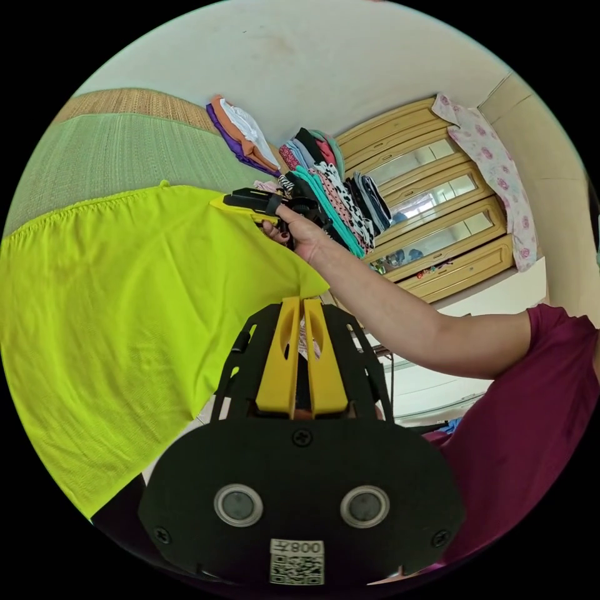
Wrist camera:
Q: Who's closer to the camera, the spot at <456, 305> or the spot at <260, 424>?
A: spot at <260, 424>
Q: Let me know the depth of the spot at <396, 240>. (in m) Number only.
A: 1.90
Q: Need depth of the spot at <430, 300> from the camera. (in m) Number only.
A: 1.95
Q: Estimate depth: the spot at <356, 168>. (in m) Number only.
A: 1.64
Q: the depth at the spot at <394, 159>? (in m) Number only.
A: 1.42
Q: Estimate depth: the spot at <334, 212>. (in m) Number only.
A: 0.65
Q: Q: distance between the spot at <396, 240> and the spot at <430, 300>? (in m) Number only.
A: 0.92
